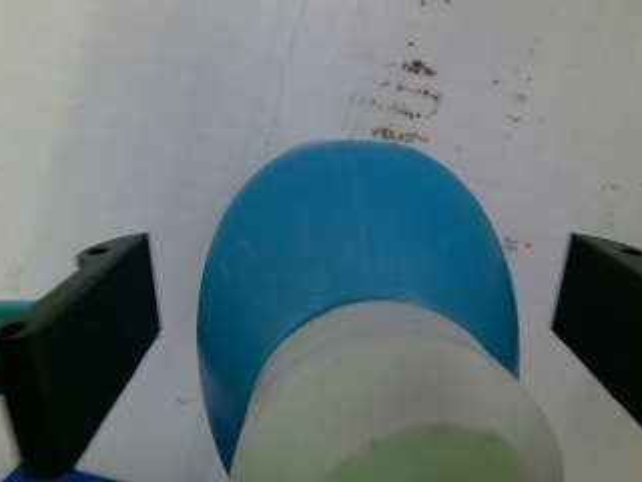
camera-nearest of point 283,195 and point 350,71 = point 283,195
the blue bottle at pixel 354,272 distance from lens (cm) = 6
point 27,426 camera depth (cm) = 6
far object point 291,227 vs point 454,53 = point 454,53
